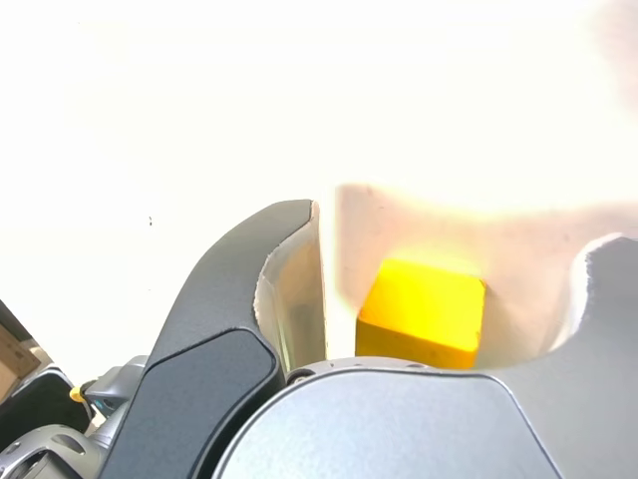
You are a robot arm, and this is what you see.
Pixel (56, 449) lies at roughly 229 mm from the camera.
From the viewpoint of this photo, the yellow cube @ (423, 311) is 136 mm away.
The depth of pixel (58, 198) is 243 mm.
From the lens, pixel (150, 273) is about 241 mm away.
